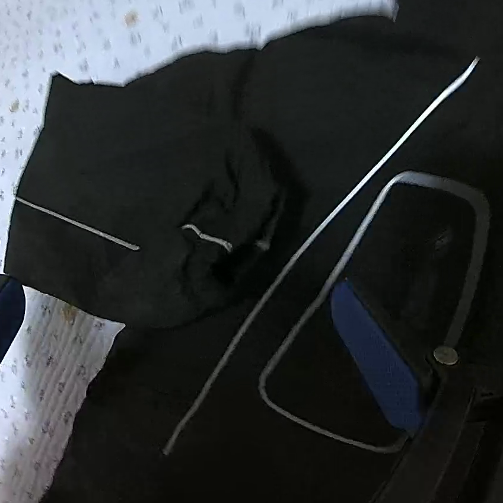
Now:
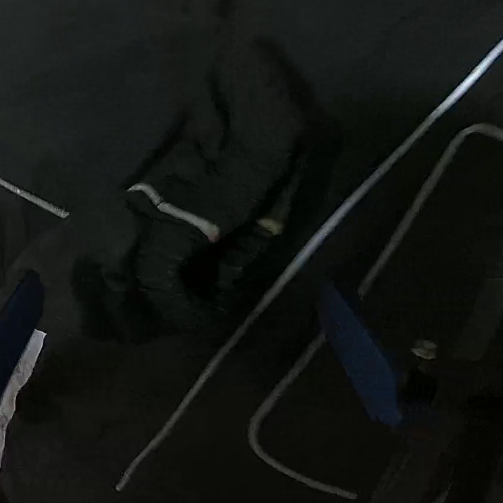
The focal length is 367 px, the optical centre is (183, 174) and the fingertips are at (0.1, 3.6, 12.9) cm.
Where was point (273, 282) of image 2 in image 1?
[270, 284]
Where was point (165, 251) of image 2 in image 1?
[204, 257]
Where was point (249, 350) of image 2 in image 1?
[257, 330]
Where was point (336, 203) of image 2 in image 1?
[303, 229]
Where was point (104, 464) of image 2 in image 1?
[154, 430]
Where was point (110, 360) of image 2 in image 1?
[159, 341]
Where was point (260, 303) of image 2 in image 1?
[263, 298]
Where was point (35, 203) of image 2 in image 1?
[116, 242]
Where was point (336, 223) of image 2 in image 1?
[309, 243]
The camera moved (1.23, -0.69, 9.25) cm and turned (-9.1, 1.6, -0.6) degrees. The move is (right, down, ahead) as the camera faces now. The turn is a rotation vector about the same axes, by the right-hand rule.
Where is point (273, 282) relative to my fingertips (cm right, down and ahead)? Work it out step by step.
Match in image 1: (270, 284)
Lens distortion: too large to triangulate
Estimated depth ≈ 14.2 cm
Right of the camera ≈ 3.7 cm
Down from the camera ≈ 4.4 cm
Offset = (right, down, depth) − fingertips = (3.7, 4.4, 14.2) − (0.1, 3.6, 12.9) = (3.6, 0.8, 1.3) cm
If I closed now, would that point be between the fingertips? maybe
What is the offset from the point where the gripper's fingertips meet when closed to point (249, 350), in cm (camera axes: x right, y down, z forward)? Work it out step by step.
Match in image 1: (257, 330)
Lens distortion: large, but it mostly cancels out here
Without the rotation = (257, 330) rotated by (9.1, -1.6, 0.6) degrees = (242, 265)
Parallax in y = 265 − 350 = -85 px
Pixels from centre = 265 − 174 = 91 px
Depth = (focal length × move down − pixels from centre × move ahead) / parallax = (367 × (-0.69) − 91 × 9.25) / (-85) = (-253.23 − 841.75) / (-85) = -1094.98 / (-85) = 12.9 cm
Right of the camera ≈ 2.6 cm
Down from the camera ≈ 6.8 cm
Offset = (right, down, depth) − fingertips = (2.6, 6.8, 12.9) − (0.1, 3.6, 12.9) = (2.5, 3.2, 0.0) cm
If I closed now, would that point be between the fingertips? no
